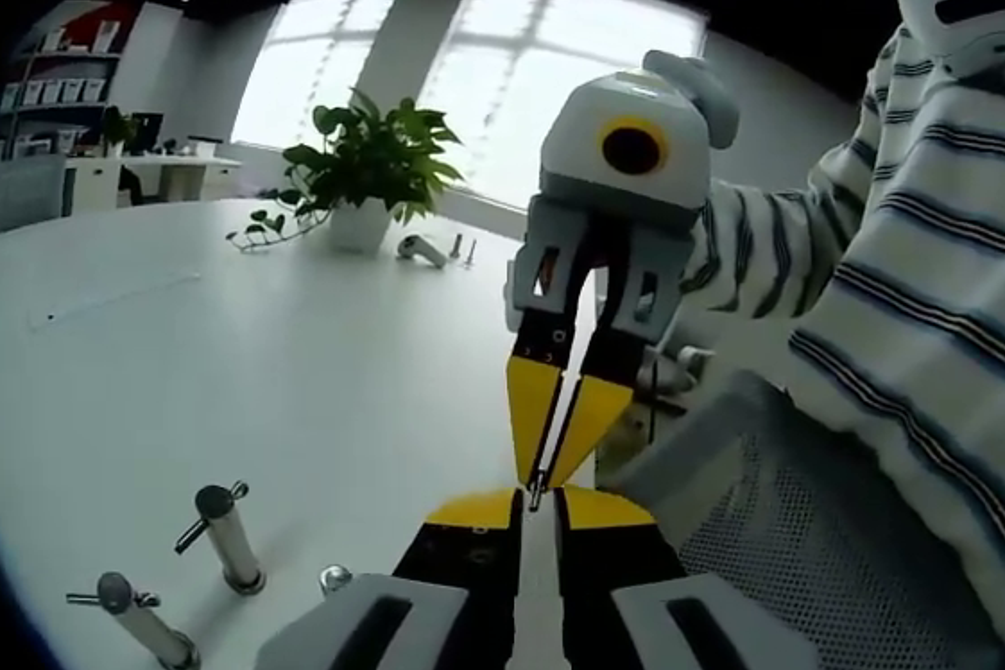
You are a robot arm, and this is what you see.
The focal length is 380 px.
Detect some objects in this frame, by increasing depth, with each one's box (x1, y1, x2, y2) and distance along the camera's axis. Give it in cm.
1. green potted plant: [228, 90, 462, 254], 67.3 cm
2. grey cylindrical device: [398, 235, 448, 269], 85.1 cm

